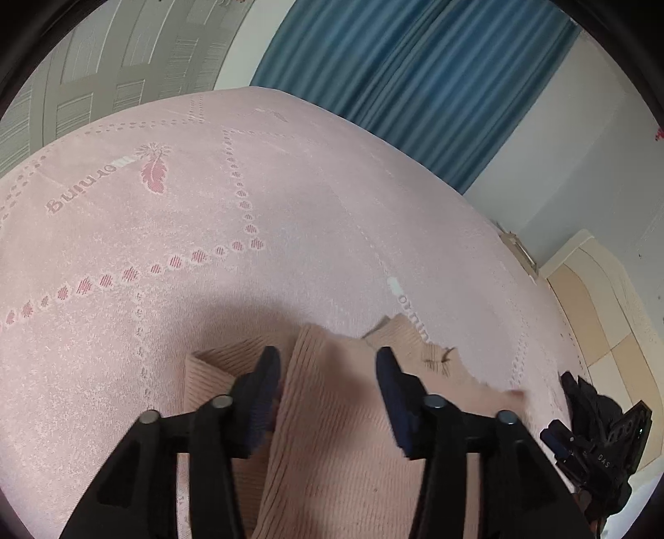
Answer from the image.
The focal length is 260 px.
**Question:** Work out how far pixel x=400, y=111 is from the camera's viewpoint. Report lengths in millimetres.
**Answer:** Looks like 1500 millimetres.

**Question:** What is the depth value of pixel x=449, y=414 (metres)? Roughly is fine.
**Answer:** Roughly 0.07 metres.

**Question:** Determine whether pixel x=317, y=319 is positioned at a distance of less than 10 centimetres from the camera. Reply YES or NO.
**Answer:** NO.

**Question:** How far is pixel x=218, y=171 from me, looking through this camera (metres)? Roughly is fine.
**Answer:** It's roughly 0.34 metres from the lens.

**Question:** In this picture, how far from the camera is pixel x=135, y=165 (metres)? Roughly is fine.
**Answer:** I'd say 0.27 metres.

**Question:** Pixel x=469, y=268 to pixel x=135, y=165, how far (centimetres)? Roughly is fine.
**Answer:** Around 73 centimetres, point to point.

